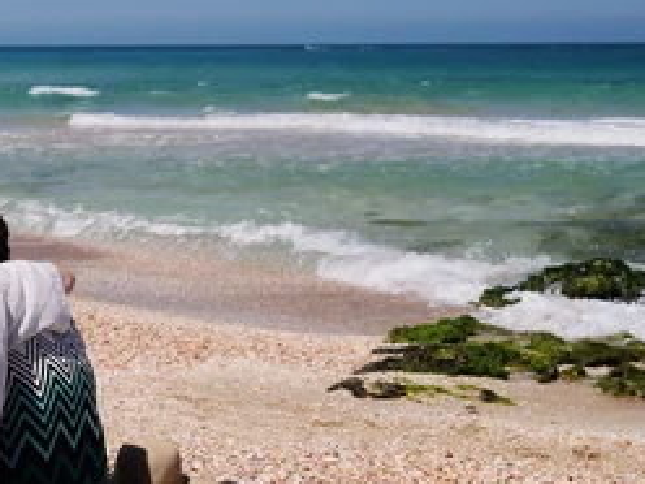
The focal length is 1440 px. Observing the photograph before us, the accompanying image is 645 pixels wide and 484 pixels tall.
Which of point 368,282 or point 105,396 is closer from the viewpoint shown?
point 105,396

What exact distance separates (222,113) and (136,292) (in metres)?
29.7

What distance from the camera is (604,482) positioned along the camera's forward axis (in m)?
6.82

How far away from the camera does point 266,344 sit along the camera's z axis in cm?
1092

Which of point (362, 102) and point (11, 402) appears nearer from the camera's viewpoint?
point (11, 402)

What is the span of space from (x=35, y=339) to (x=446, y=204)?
15701mm

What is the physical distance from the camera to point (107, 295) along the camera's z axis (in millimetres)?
13577

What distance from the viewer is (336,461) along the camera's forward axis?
6.70 metres

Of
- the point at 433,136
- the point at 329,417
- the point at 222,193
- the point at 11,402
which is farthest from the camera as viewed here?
the point at 433,136

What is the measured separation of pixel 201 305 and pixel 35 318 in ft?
28.1

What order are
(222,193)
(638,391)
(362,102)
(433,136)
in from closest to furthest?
(638,391) → (222,193) → (433,136) → (362,102)

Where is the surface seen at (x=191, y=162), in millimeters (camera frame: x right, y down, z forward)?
(-2433, -1467, 26601)

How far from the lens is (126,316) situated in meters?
11.9

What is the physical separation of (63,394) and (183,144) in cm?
2711

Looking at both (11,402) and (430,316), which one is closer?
(11,402)

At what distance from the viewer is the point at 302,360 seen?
34.4 ft

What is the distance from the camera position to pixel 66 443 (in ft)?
15.7

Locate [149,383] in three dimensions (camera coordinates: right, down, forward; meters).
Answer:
(-1.09, 0.90, 9.05)

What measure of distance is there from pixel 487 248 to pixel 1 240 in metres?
11.8

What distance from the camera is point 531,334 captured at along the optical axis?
11.8m

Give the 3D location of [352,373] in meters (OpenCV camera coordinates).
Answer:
(0.21, 0.93, 10.16)

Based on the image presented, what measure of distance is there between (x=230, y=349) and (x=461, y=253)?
5.82 meters

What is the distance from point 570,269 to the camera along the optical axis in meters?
13.8
